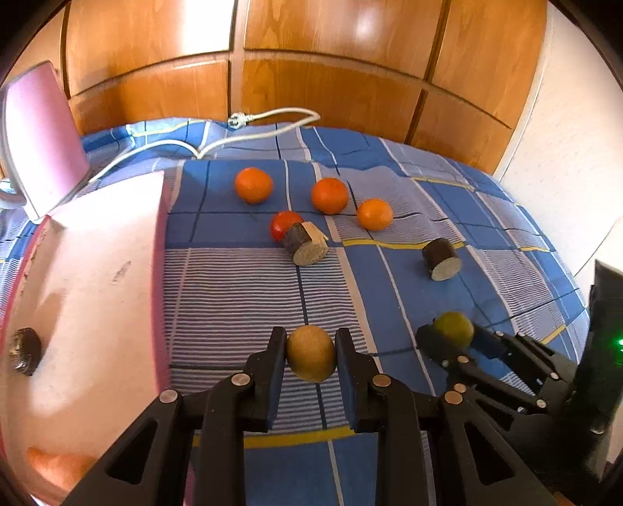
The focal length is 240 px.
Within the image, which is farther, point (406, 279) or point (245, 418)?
point (406, 279)

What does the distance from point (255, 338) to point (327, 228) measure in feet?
0.434

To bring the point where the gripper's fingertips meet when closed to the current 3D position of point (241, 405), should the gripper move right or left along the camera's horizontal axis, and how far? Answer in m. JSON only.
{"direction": "left", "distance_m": 0.022}

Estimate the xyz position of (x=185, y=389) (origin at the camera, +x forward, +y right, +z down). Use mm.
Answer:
(118, -74, 71)

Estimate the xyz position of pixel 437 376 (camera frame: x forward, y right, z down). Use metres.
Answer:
(0.144, 0.093, 0.076)

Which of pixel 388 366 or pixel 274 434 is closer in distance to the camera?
pixel 274 434

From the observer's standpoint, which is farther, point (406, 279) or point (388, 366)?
point (406, 279)

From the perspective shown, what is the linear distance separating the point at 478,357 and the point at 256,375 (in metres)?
0.182

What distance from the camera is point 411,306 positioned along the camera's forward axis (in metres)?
0.183

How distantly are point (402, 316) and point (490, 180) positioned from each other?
0.563 meters

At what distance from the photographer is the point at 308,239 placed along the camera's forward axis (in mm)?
178

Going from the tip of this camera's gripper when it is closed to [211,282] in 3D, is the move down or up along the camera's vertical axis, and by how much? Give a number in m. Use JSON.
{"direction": "up", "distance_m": 0.026}

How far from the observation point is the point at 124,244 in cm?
17.6

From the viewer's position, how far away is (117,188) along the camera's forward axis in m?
0.189

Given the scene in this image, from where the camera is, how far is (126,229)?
187mm

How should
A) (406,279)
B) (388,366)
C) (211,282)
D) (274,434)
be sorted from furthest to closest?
(406,279) → (211,282) → (388,366) → (274,434)

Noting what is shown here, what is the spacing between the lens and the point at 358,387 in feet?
0.252

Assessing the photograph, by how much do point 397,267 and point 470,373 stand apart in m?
0.125

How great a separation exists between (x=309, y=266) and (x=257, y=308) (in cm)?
5.8

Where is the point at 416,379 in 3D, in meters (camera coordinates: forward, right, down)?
(0.142, 0.075, 0.075)

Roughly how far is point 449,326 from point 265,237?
0.170 metres

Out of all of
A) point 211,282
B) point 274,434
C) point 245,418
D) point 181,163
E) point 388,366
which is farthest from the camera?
point 181,163

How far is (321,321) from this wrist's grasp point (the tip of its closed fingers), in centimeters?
3.6

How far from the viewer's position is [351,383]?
8.0cm

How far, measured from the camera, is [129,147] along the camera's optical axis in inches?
12.32

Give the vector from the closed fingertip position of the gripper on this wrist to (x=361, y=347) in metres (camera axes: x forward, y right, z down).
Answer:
(0.025, 0.036, 0.017)

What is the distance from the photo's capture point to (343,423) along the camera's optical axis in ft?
0.394
